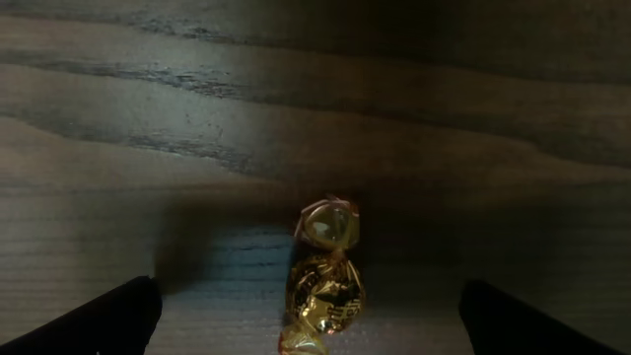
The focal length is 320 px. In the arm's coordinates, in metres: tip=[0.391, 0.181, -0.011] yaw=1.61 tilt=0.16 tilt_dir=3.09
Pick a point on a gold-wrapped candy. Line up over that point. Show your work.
Gold-wrapped candy: at (325, 276)
Where the gripper would land: (314, 279)
Gap right in the picture ≈ 0.002 m
Gap up in the picture ≈ 0.009 m
Picture right, in the arm's axes = (cos(yaw), sin(yaw)) = (cos(1.61), sin(1.61)) = (-0.039, 0.999)
Picture up, in the arm's axes = (-sin(yaw), cos(yaw)) = (-0.999, -0.039)
Move = gap right × picture right + gap up × picture up = 0.002 × (-0.039, 0.999) + 0.009 × (-0.999, -0.039) = (-0.009, 0.002) m
New position = tip + move = (0.391, 0.181) + (-0.009, 0.002) = (0.382, 0.183) m
Length of the move = √((-0.009)² + 0.002²) = 0.009 m
Lined up to begin with (within 0.02 m)? 0.009 < 0.02, so yes
